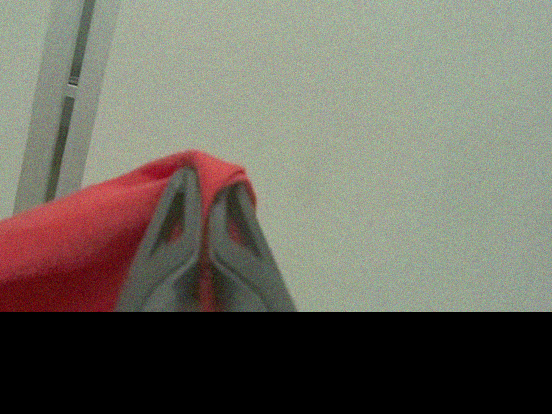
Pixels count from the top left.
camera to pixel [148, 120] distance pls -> ~63.8 cm
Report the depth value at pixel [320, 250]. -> ~68.7 cm
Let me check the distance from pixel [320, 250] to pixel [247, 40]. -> ~29.7 cm
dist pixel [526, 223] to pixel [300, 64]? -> ~36.7 cm
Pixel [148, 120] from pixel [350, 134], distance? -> ~26.7 cm
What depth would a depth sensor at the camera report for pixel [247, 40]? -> ~64.2 cm
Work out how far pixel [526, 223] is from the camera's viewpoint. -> ~71.6 cm
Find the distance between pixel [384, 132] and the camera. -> ~67.9 cm
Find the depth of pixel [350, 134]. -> ~67.4 cm
